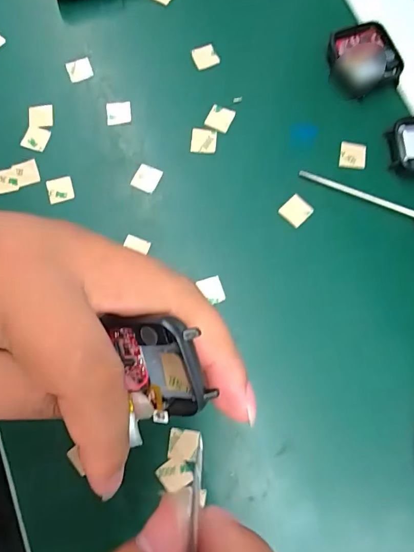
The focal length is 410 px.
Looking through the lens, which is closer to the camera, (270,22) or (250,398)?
(250,398)

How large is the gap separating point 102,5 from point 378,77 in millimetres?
193

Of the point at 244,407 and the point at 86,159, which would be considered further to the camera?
the point at 86,159

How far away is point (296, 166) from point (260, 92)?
60mm

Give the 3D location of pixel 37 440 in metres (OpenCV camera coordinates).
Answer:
(-0.090, 0.088, 0.209)

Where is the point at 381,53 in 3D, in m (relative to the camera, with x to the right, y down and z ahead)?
(0.107, -0.137, 0.273)

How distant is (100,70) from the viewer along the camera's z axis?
0.929 feet

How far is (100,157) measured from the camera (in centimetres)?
26.3

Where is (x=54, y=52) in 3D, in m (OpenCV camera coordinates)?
(-0.103, -0.149, 0.284)

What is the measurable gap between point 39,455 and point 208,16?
0.301 m

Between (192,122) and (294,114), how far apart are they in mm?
64

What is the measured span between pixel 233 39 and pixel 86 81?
0.103 m

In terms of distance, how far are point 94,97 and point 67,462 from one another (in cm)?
22.7

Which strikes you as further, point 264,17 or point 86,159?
point 264,17

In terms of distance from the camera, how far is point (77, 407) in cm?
11.5

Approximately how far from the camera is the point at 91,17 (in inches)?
11.76

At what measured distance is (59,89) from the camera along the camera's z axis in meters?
0.277

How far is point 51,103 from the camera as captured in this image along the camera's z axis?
0.899 feet

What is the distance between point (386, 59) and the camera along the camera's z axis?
27.3 cm

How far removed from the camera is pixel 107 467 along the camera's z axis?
0.406ft

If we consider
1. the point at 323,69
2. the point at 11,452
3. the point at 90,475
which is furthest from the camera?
the point at 323,69

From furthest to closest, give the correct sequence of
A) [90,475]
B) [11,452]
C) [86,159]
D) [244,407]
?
[86,159] > [11,452] > [244,407] > [90,475]

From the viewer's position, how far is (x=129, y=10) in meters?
0.300
